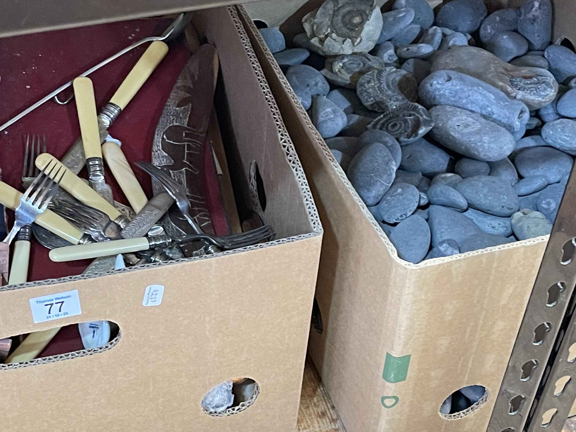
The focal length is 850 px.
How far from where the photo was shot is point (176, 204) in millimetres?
946

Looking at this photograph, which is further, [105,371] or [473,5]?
[473,5]

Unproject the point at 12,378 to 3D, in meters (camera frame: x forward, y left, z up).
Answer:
(0.79, 0.26, -0.15)

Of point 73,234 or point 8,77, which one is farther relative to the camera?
point 8,77

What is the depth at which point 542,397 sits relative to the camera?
2.58 ft

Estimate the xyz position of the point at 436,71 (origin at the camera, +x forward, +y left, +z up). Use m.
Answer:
(1.04, -0.18, 0.17)

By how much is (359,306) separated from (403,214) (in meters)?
0.11

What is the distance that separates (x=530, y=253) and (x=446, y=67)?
36 centimetres

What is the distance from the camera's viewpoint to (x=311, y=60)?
1.15 metres

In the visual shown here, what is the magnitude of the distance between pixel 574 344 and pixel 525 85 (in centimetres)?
34

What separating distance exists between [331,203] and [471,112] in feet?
0.75

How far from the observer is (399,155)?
3.16 feet

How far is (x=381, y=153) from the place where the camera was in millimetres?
934

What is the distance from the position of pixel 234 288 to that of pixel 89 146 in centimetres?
28

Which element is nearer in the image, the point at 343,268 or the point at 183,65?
the point at 343,268

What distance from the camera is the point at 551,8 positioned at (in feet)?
3.93

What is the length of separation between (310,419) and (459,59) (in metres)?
0.48

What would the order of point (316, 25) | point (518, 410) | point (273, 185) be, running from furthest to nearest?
point (316, 25), point (273, 185), point (518, 410)

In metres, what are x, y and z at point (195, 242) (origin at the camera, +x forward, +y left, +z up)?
(0.92, 0.10, -0.03)

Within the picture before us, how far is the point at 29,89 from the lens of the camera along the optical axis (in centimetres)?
104

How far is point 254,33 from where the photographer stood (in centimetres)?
102

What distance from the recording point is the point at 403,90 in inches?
41.8

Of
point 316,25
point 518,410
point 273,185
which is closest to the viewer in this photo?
point 518,410
